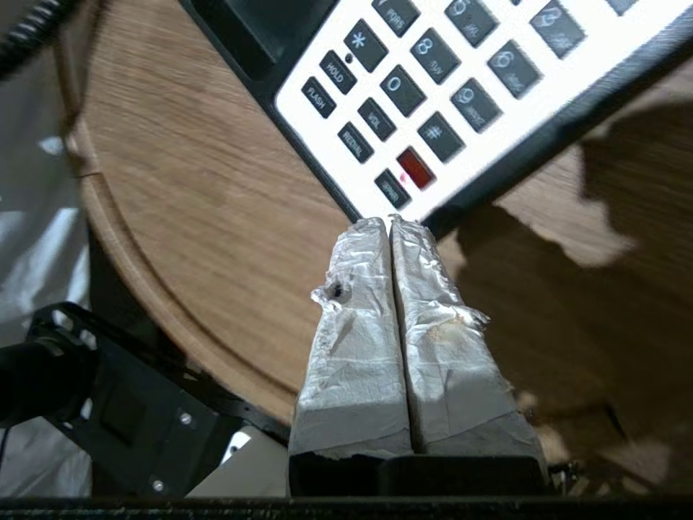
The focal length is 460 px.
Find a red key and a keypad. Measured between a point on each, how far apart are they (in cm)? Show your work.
Red key: pixel (415, 167), depth ≈ 15.1 cm
Keypad: pixel (431, 94), depth ≈ 13.9 cm
Gap across the image ≈ 2.0 cm
Depth gap = 15.1 - 13.9 = 1.2 cm
Straight-line distance = √(gap across the image² + depth gap²) = √(2.0² + 1.2²) = 2.3 cm
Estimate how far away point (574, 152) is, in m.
0.162
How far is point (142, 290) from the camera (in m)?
0.283
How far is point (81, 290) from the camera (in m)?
0.694
